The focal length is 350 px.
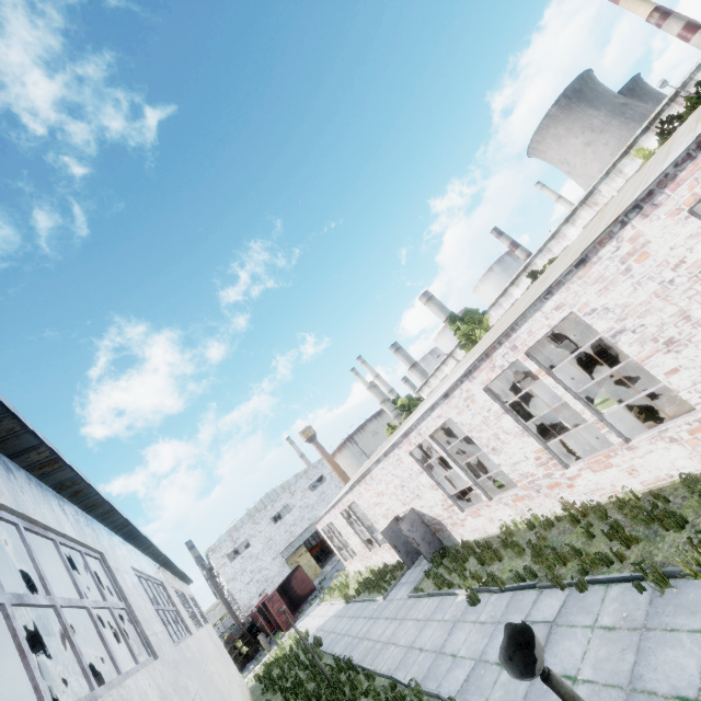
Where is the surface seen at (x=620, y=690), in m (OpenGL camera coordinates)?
(4.04, -5.08, -5.24)

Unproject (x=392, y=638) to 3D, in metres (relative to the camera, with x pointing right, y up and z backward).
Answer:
(1.55, -10.57, -12.88)

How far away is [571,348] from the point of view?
102ft

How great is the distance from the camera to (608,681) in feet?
18.0

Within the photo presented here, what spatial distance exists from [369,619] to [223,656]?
31.5 feet

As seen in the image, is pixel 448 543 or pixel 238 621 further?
pixel 238 621

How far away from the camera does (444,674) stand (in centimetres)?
881

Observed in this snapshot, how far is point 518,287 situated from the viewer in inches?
1698

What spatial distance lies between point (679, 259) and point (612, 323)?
166cm

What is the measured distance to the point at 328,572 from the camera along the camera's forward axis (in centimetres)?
4166

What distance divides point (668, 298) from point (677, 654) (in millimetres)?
5816

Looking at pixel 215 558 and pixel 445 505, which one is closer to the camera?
pixel 445 505

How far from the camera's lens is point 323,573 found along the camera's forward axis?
4303 centimetres

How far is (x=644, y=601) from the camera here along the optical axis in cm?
613

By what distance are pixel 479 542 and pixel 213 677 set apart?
9.59m

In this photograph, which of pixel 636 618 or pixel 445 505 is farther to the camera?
pixel 445 505

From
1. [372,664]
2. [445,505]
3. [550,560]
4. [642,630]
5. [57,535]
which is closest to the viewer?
[57,535]

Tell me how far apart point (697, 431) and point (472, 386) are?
511 cm

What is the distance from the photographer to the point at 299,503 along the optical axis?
4828 centimetres

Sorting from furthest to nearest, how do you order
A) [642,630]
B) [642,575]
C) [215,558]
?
[215,558] → [642,575] → [642,630]

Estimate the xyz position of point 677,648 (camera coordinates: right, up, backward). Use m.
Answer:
(4.76, -4.34, -5.10)

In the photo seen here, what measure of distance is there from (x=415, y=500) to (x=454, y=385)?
7699 millimetres

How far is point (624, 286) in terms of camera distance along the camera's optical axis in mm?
7160
